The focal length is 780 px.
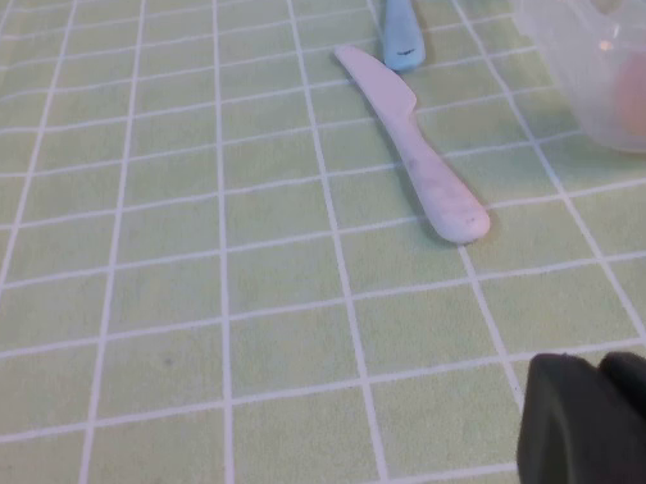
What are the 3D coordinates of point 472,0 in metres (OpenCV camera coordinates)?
(0.089, -0.144, 0.472)

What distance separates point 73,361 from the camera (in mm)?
295

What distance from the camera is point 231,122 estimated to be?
1.332ft

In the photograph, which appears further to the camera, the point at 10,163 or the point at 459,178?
the point at 10,163

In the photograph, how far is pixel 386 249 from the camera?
1.047ft

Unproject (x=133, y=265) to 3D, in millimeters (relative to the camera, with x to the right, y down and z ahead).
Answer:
(-81, 10, 332)

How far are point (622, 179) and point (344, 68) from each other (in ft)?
0.544

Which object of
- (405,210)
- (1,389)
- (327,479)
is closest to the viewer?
(327,479)

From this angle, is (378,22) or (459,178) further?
(378,22)

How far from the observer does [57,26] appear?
1.703ft

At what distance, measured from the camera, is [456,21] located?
1.493 ft

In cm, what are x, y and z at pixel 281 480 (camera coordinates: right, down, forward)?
(-1.3, 7.6, 24.7)

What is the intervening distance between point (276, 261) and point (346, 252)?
2.9 centimetres

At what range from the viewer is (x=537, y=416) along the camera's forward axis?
0.108m

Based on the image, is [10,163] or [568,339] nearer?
[568,339]

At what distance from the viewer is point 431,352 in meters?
0.277

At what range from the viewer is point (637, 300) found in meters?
0.283

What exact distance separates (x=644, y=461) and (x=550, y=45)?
1.110ft

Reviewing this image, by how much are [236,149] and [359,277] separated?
0.375 ft

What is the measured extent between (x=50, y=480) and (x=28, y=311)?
0.085 meters

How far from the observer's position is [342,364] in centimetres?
27.8

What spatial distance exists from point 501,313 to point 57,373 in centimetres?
16.7

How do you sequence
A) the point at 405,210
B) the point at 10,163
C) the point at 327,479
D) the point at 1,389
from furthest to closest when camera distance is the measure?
the point at 10,163 > the point at 405,210 > the point at 1,389 > the point at 327,479
